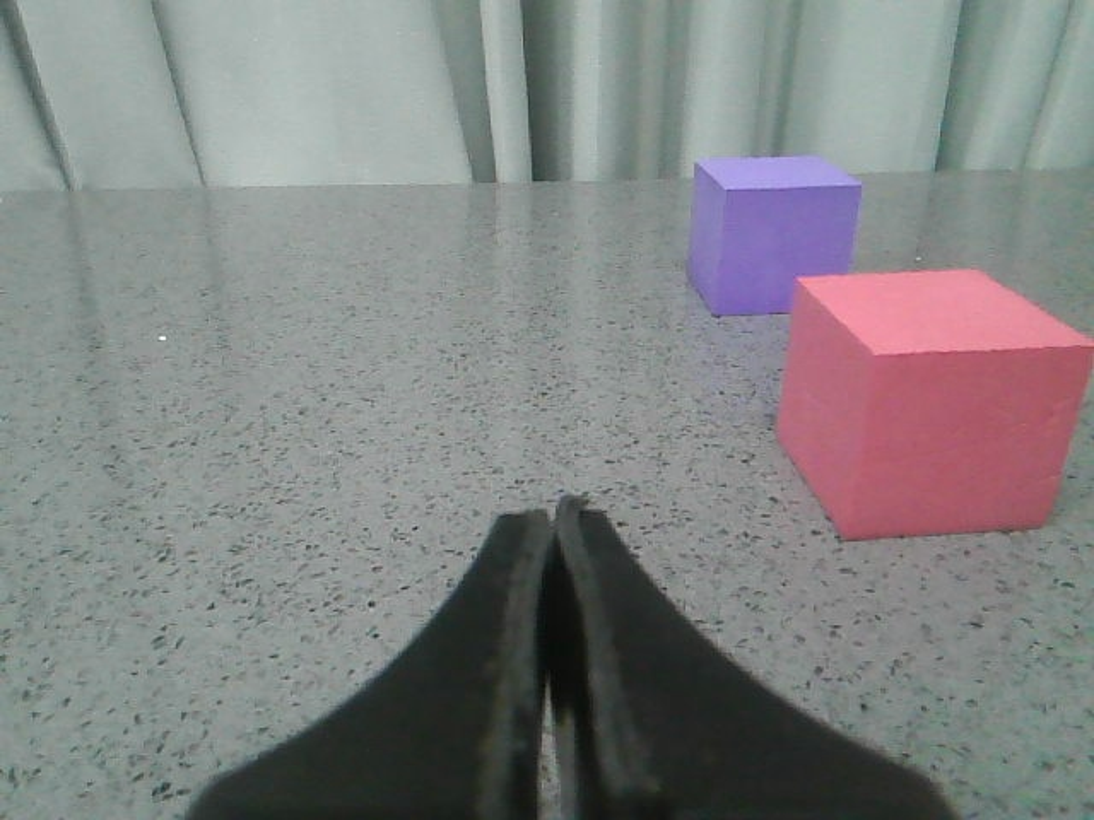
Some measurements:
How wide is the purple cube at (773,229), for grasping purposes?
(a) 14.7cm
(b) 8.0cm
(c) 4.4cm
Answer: (b)
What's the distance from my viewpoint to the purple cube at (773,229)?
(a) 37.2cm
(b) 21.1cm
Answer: (a)
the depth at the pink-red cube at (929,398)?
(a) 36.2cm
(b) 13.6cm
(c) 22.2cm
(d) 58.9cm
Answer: (c)
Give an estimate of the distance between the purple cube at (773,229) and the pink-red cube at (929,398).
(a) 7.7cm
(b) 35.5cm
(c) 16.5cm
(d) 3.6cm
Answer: (c)
